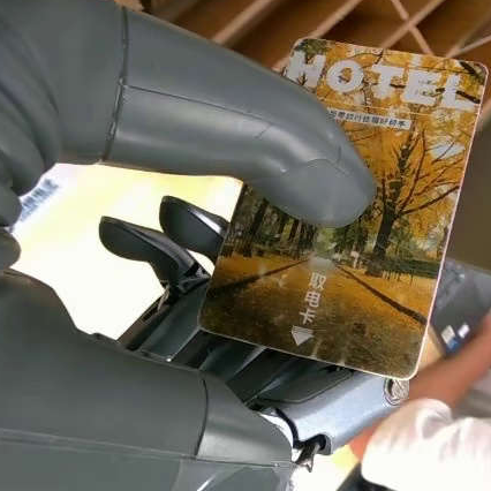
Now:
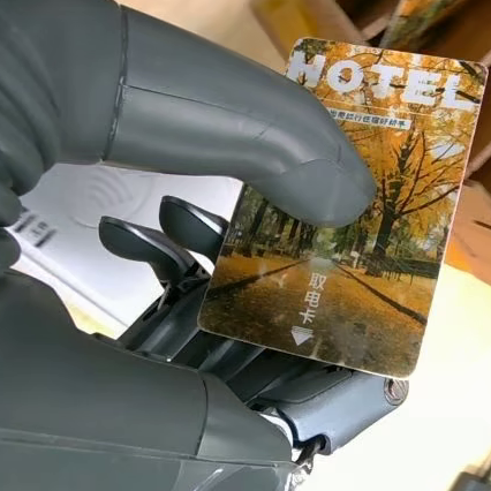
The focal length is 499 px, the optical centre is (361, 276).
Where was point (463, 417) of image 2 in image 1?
hidden
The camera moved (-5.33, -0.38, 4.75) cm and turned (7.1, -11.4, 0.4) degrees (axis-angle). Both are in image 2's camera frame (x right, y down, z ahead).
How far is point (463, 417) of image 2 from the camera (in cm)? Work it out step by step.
Match in image 1: hidden, so can't triangulate
Depth by eye ~ 40.0 cm
